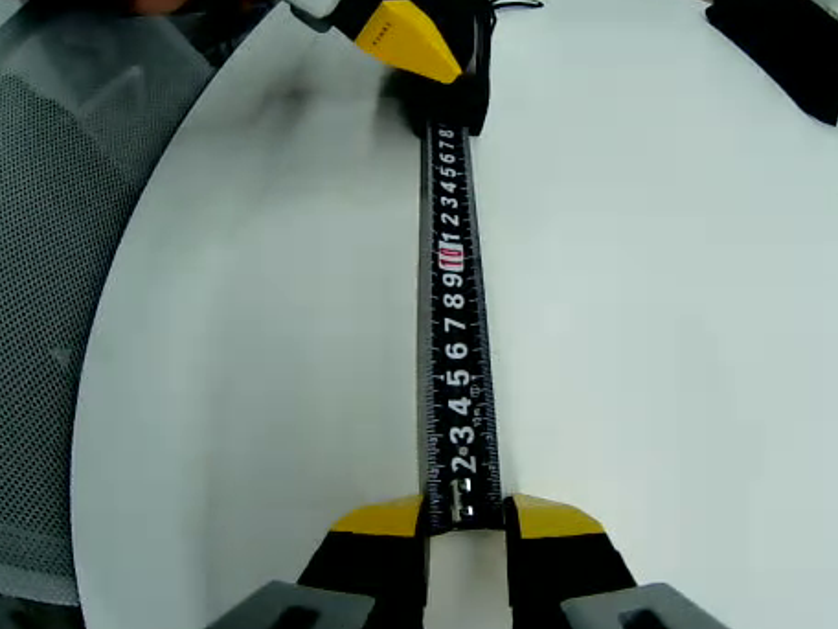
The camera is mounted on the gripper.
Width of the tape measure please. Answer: ~0.9 inches
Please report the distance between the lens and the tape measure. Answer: ~4.5 inches
